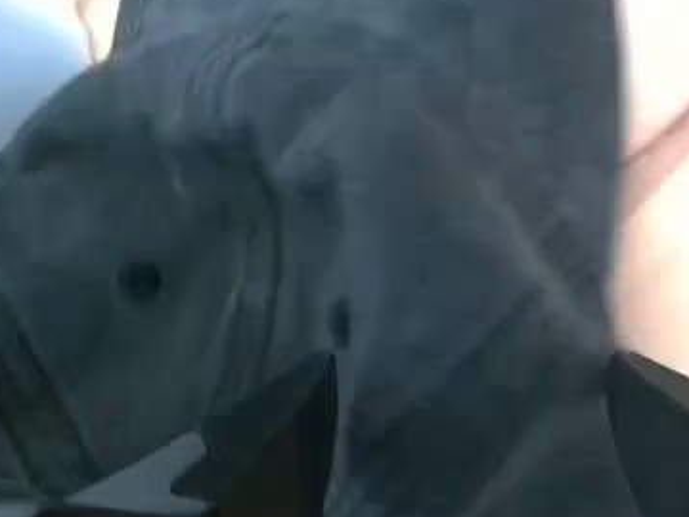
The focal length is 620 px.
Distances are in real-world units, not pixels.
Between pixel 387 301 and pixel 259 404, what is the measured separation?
3.7 cm

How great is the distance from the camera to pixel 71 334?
0.474ft

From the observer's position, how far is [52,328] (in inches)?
5.69

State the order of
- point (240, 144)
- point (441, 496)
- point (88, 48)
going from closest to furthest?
1. point (441, 496)
2. point (240, 144)
3. point (88, 48)

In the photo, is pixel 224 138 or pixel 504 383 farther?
pixel 224 138

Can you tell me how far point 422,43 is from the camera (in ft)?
0.500

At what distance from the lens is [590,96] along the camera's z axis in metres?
0.154

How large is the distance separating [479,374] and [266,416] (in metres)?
0.045

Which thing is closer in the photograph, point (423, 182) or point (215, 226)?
point (423, 182)

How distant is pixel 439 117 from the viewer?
131 mm

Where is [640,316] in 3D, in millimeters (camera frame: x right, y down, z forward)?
(78, 15, 154)

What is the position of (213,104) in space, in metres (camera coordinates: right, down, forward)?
(-0.028, -0.033, 0.139)

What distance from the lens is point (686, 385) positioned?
0.084 m

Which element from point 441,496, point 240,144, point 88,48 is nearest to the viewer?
point 441,496

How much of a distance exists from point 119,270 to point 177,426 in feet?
0.121

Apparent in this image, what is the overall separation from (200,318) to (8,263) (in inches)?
1.75

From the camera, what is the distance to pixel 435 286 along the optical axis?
0.112 m

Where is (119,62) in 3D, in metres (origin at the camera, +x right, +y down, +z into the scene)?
(-0.053, -0.047, 0.156)

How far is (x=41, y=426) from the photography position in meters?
0.142

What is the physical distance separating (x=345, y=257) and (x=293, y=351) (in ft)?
0.075

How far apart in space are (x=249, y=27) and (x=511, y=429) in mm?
110

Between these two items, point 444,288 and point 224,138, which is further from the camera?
point 224,138

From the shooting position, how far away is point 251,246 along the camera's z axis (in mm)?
135
